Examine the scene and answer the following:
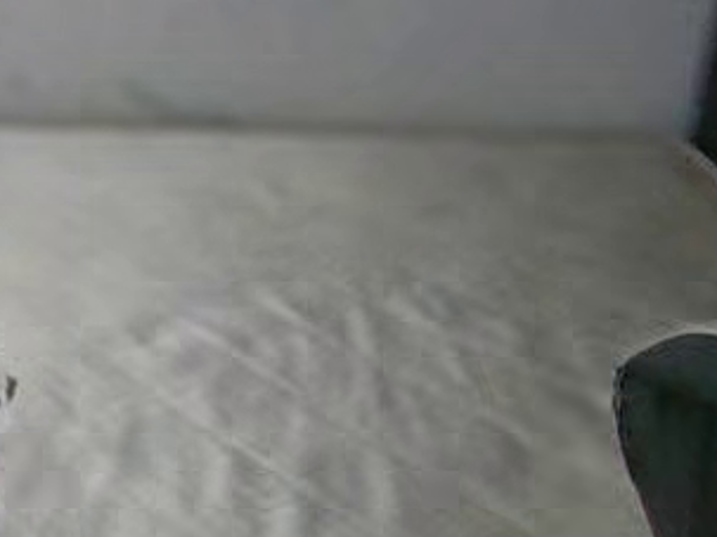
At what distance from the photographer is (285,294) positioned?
0.999 meters

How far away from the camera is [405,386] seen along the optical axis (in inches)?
33.95

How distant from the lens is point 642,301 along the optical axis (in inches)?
40.27

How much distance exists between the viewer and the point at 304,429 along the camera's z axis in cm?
79.4

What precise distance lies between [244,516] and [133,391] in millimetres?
191

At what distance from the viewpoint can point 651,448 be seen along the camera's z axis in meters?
0.102

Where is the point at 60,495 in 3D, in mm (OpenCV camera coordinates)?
(-225, 172, 700)

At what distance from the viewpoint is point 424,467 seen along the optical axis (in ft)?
2.497

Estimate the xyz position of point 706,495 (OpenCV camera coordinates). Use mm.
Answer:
(31, 21, 91)

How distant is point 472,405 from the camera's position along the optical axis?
84.3 centimetres

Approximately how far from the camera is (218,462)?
2.453 feet

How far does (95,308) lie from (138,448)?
240 millimetres

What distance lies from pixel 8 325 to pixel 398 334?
0.382 m

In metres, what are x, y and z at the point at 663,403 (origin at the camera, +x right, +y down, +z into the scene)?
(0.029, 0.013, 0.098)

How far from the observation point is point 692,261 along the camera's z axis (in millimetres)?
1112

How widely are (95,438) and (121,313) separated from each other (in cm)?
20.5
